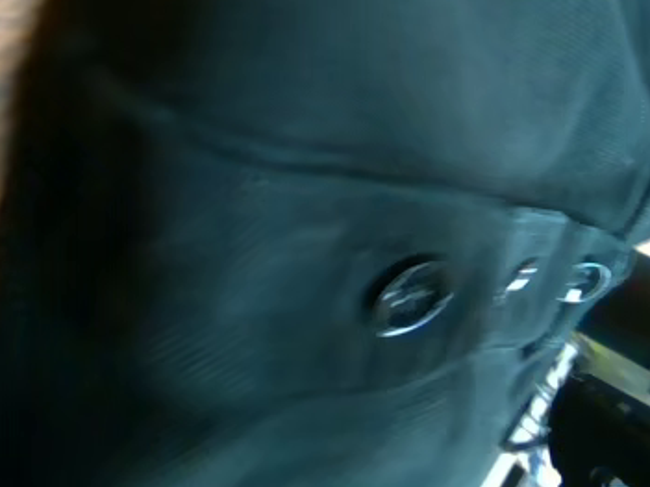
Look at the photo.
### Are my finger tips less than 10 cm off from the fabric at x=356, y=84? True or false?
true

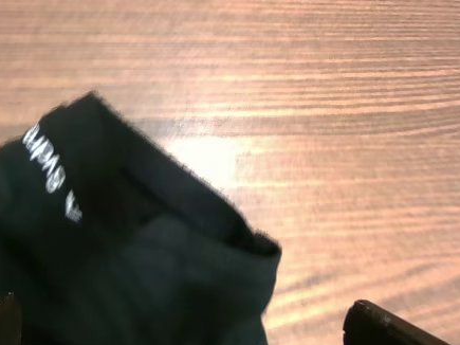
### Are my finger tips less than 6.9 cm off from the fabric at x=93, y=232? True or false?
false

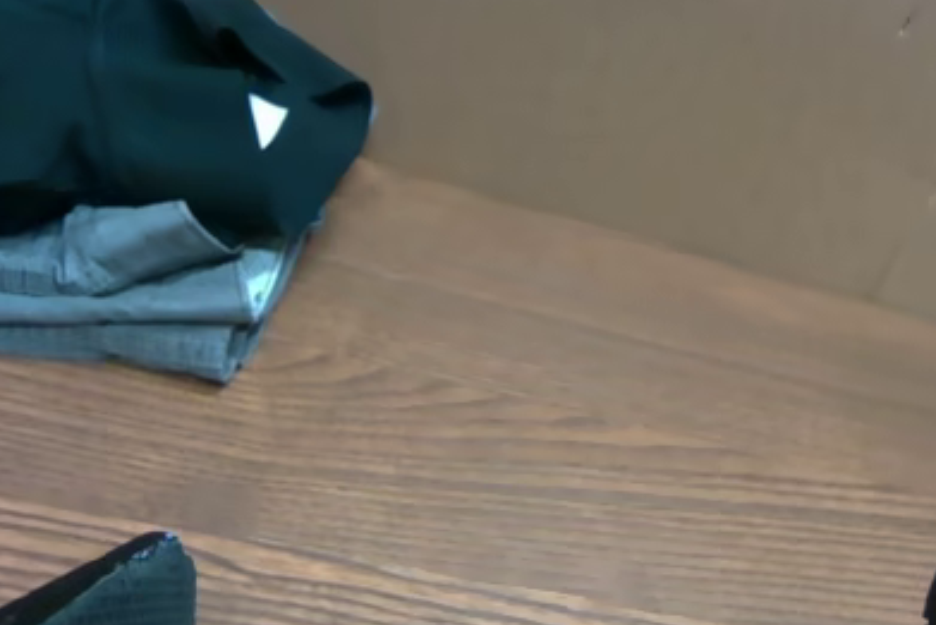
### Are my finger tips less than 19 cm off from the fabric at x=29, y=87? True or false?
false

